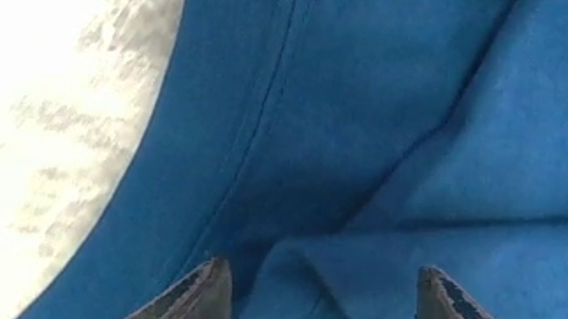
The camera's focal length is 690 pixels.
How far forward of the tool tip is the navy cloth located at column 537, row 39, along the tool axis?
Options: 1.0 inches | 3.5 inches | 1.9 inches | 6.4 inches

1.9 inches

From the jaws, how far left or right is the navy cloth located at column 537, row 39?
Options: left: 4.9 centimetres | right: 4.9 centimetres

right: 4.9 centimetres

